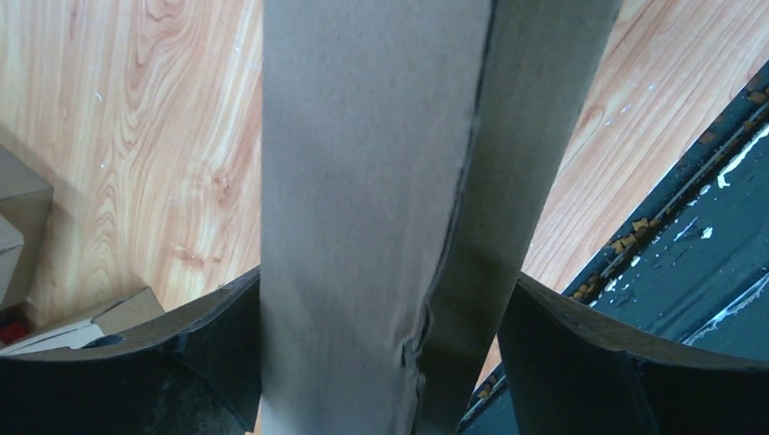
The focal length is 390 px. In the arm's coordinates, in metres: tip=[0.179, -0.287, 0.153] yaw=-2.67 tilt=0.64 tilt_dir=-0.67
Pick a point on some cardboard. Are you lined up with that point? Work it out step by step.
Cardboard: at (12, 239)
Going straight down, the gripper lands at: (387, 266)
Gap right in the picture ≈ -0.351 m
Gap up in the picture ≈ -0.057 m, ignoring height (the point only appears above the landing spot because of the viewpoint)
Picture right, in the arm's axes = (cos(yaw), sin(yaw)) = (cos(-2.67), sin(-2.67)) = (-0.891, -0.454)
Picture up, in the arm's axes = (-sin(yaw), cos(yaw)) = (0.454, -0.891)
Move = gap right · picture right + gap up · picture up = -0.351 · (-0.891, -0.454) + (-0.057) · (0.454, -0.891) = (0.287, 0.210) m
Target = tip + move = (0.179, -0.287) + (0.287, 0.210) = (0.466, -0.077) m
Length of the move = √(0.287² + 0.210²) = 0.356 m
Lined up (within 0.02 m)? 0.356 ≥ 0.02, so no
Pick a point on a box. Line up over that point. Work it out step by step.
Box: at (24, 189)
Going straight down, the gripper lands at: (387, 266)
Gap right in the picture ≈ -0.400 m
Gap up in the picture ≈ -0.028 m, ignoring height (the point only appears above the landing spot because of the viewpoint)
Picture right, in the arm's axes = (cos(yaw), sin(yaw)) = (cos(-2.67), sin(-2.67)) = (-0.891, -0.454)
Picture up, in the arm's axes = (-sin(yaw), cos(yaw)) = (0.454, -0.891)
Move = gap right · picture right + gap up · picture up = -0.400 · (-0.891, -0.454) + (-0.028) · (0.454, -0.891) = (0.344, 0.207) m
Target = tip + move = (0.179, -0.287) + (0.344, 0.207) = (0.523, -0.080) m
Length of the move = √(0.344² + 0.207²) = 0.401 m
Lined up to begin with (within 0.02 m)? 0.401 ≥ 0.02, so no
